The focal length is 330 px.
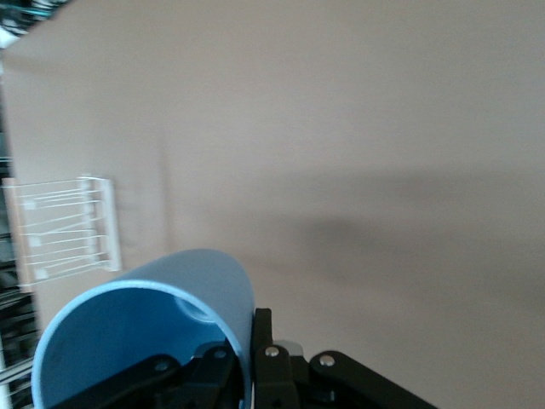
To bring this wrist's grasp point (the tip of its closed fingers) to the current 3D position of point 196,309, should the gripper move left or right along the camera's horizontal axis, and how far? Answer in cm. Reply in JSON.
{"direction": "left", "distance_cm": 4.0}

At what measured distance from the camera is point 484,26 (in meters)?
0.292

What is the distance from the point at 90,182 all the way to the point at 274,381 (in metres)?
0.906

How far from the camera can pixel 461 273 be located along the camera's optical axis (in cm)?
33.6

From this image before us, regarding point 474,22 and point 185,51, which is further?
point 185,51

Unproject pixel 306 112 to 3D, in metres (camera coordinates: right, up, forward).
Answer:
(0.040, 0.119, 0.422)

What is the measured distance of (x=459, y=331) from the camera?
1.134 feet

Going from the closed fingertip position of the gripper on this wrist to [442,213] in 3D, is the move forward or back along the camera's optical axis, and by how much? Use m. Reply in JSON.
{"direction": "forward", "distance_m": 0.175}

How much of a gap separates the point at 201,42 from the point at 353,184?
0.340 meters

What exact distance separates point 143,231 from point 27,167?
0.775m

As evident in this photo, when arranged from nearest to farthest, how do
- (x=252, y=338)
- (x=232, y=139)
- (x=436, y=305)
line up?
(x=252, y=338), (x=436, y=305), (x=232, y=139)

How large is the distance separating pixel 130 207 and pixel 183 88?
1.070ft

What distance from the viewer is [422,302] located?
365mm

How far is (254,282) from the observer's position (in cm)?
53.1

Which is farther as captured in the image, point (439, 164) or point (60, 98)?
point (60, 98)

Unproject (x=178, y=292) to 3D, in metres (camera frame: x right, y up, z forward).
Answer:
(-0.034, -0.031, 0.116)

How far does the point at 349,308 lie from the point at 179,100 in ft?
1.449

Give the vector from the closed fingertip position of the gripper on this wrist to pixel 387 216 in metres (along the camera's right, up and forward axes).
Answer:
(0.140, 0.048, 0.211)

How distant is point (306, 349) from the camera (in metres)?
0.485

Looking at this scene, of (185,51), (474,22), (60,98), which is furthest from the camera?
(60,98)

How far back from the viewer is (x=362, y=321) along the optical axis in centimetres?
41.8

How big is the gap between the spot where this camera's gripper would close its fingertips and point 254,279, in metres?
0.372

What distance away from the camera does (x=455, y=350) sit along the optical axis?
351 millimetres

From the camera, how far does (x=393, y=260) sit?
379 millimetres

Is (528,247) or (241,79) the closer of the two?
(528,247)

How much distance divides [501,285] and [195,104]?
1.619 ft

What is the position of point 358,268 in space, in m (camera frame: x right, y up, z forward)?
(0.104, -0.078, 0.408)
